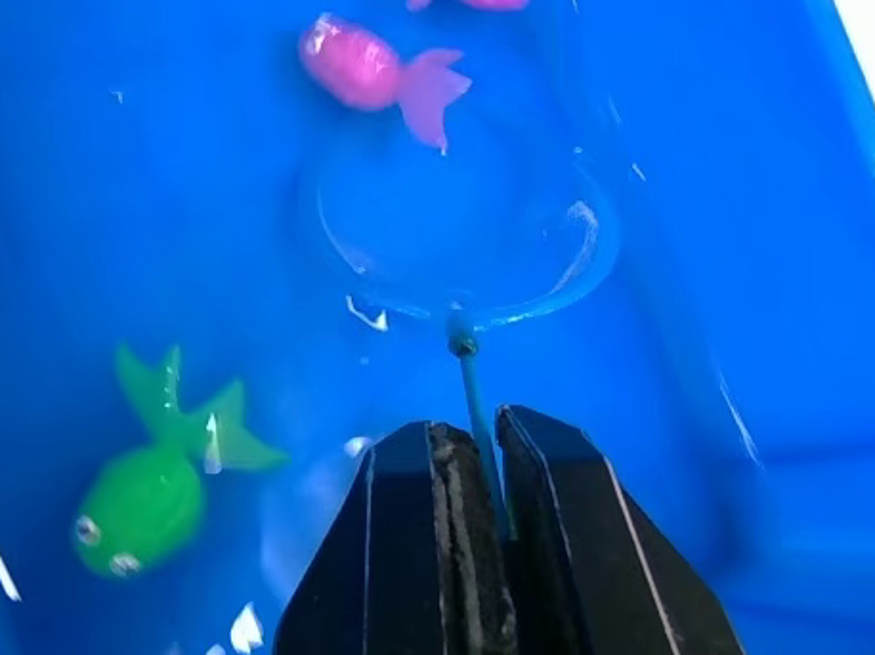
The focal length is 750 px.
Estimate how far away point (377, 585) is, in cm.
6.2
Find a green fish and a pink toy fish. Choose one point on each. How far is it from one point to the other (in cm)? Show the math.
Green fish: pixel (140, 510), depth ≈ 12.0 cm
Pink toy fish: pixel (348, 60), depth ≈ 15.4 cm
Offset across the image ≈ 9.2 cm
Depth offset = 15.4 - 12.0 = 3.4 cm
Distance = √(offset across the image² + depth offset²) = √(9.2² + 3.4²) = 9.8 cm
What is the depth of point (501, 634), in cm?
6.2
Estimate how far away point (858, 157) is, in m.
0.143
